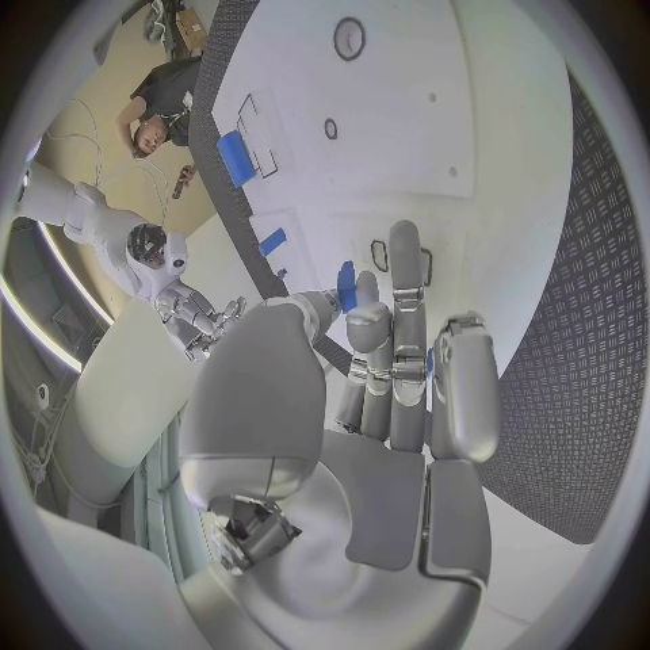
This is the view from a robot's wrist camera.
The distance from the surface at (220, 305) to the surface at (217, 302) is 0.033 m.
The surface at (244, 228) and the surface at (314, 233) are 0.301 m apart.
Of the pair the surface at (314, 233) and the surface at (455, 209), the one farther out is the surface at (314, 233).
